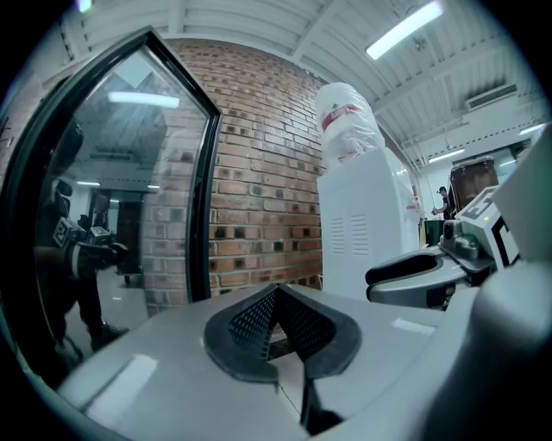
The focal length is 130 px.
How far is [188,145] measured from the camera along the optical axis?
0.907 feet

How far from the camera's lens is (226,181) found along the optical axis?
496 millimetres

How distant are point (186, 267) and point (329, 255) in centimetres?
43.4

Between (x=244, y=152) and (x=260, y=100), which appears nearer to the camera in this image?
(x=244, y=152)

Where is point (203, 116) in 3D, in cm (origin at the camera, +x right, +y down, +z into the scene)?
(-21.9, -31.8, 30.7)

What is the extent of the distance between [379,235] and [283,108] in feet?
2.891

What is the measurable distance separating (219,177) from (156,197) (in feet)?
0.999

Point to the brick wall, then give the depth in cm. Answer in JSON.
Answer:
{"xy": [259, 189], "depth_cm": 55.1}

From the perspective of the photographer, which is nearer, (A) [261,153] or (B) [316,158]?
(A) [261,153]

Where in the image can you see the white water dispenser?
(361, 232)

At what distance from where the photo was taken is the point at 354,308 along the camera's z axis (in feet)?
0.171

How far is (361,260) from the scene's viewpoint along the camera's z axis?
0.320m

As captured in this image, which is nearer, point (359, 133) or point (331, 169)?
point (359, 133)

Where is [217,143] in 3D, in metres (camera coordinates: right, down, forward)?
(-0.175, -0.237, 0.350)

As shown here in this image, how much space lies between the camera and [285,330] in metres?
0.088

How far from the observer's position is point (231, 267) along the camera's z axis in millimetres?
465

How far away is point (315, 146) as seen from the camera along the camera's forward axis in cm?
74.3

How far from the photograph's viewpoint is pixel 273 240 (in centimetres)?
55.0

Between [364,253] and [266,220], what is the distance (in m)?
0.379
